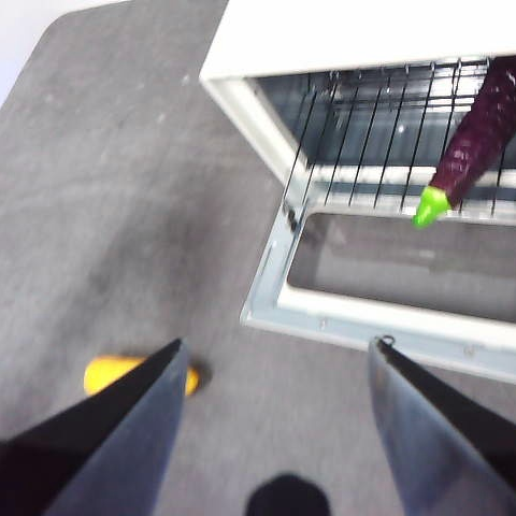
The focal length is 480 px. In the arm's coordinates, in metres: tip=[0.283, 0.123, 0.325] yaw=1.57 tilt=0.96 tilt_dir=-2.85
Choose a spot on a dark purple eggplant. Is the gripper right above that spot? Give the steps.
Dark purple eggplant: at (488, 125)
Going straight down, the gripper lands at: (422, 476)
Offset right in the picture: about 0.091 m
Offset up in the picture: about 0.212 m
Picture right, in the arm's axes = (cos(yaw), sin(yaw)) = (cos(1.57), sin(1.57)) = (0.001, 1.000)
Picture up, in the arm's axes = (-sin(yaw), cos(yaw)) = (-1.000, 0.001)
Move = offset right * picture right + offset up * picture up = 0.091 * (0.001, 1.000) + 0.212 * (-1.000, 0.001) = (-0.212, 0.091) m
New position = tip + move = (0.283, 0.123) + (-0.212, 0.091) = (0.071, 0.214) m
Length of the move = sqrt((-0.212)^2 + 0.091^2) = 0.231 m
Lined up (within 0.02 m)? 0.231 >= 0.02, so no
